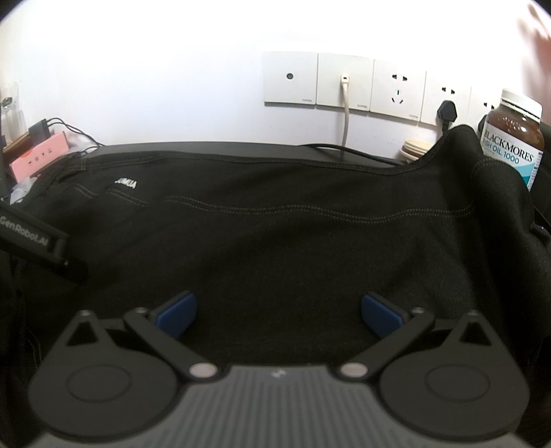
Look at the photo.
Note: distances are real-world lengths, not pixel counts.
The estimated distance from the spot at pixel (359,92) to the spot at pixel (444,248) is 11.3 inches.
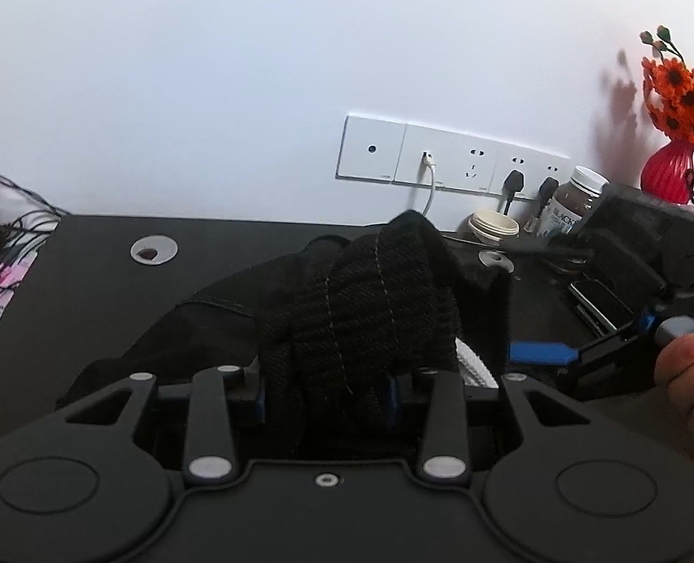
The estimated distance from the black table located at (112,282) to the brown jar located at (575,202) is 25.2 inches.
